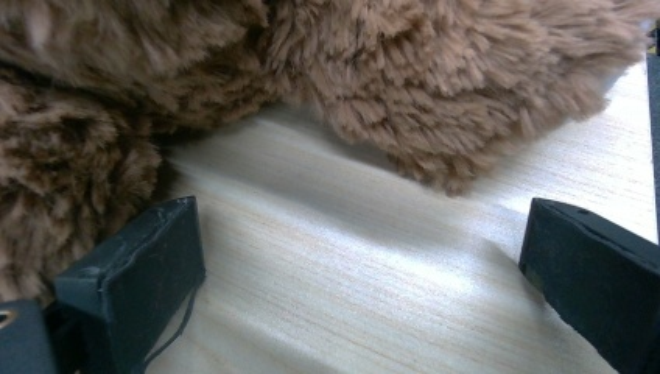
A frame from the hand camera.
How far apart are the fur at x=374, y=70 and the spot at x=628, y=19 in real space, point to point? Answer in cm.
around 5.1 cm
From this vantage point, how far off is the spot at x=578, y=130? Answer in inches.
around 4.8 in
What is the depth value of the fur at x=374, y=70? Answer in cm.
around 8.2 cm
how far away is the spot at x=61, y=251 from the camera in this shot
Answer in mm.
around 70 mm
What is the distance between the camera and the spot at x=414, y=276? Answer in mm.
around 99 mm
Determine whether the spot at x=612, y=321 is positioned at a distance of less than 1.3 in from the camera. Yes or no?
no
